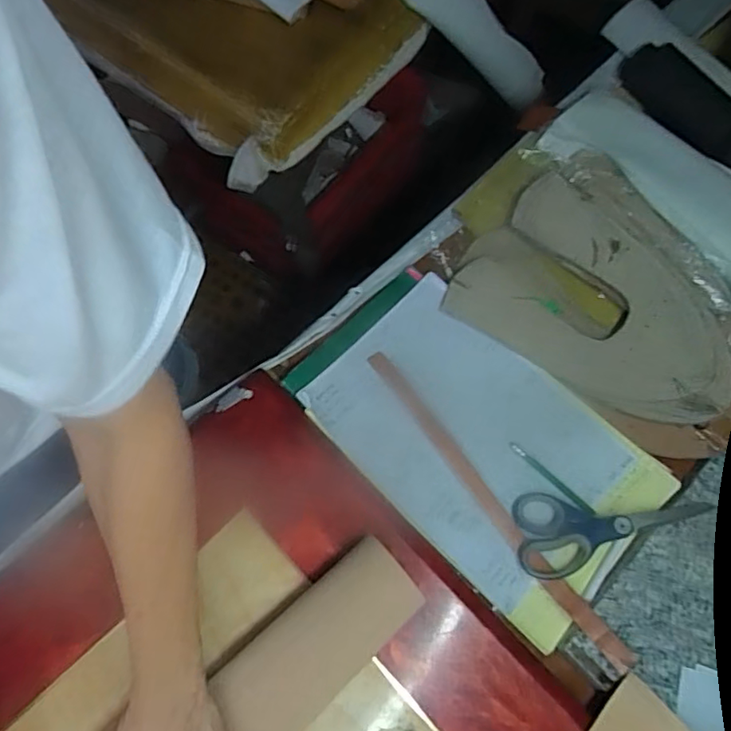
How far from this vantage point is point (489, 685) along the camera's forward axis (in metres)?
0.484

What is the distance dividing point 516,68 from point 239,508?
0.856 meters

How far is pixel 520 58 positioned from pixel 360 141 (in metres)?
0.550

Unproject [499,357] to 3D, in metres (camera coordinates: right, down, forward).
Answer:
(0.146, -0.009, 0.617)

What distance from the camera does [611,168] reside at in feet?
2.177

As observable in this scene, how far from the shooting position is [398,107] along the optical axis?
134.2cm

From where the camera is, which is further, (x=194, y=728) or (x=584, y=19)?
(x=584, y=19)

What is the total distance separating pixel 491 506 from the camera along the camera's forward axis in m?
0.572

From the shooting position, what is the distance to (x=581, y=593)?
0.537 meters

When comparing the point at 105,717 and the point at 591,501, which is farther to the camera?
the point at 591,501

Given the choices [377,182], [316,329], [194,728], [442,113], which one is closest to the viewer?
[194,728]

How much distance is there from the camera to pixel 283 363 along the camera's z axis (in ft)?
1.999

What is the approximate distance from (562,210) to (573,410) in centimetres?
24.0

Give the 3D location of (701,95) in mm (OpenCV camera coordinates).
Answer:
(427, -344, 717)

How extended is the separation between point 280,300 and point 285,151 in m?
0.567

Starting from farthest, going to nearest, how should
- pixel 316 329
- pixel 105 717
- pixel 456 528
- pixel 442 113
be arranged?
pixel 442 113, pixel 316 329, pixel 456 528, pixel 105 717

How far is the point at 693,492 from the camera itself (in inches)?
22.78

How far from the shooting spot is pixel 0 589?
52.7cm

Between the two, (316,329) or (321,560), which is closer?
(321,560)

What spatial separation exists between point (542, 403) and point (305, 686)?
0.357 metres

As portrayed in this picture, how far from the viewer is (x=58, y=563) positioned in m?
0.516

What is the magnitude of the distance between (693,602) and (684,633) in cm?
3.1

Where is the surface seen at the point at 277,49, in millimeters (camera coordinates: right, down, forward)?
(-128, -459, 815)
